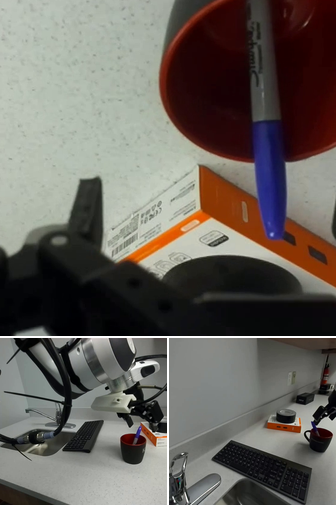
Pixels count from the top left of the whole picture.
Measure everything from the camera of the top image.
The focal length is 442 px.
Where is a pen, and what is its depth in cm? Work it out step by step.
Pixel: (270, 180)
Opposite edges: (252, 116), (280, 114)
Size in the image = √((280 − 252)² + (116 − 114)²) = 28 px
True size ≈ 1.2 cm
Distance = focal length × true size ÷ size in the image = 442 × 1.2 ÷ 28 = 18.9 cm
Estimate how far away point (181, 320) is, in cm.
8.1
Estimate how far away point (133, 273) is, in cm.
9.6
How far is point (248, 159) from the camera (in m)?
0.202
